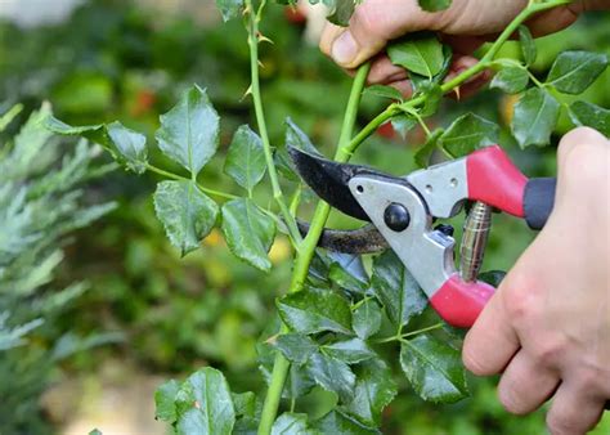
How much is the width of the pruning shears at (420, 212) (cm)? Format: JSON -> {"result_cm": 7.1}
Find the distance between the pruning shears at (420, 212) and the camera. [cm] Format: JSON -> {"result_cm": 87.2}
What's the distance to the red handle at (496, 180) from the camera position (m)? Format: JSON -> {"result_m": 0.836}
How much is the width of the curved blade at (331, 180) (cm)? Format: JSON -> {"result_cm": 2.1}
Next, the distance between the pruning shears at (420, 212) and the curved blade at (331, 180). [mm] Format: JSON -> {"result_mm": 54}
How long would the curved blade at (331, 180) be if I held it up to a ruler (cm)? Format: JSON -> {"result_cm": 5.6}
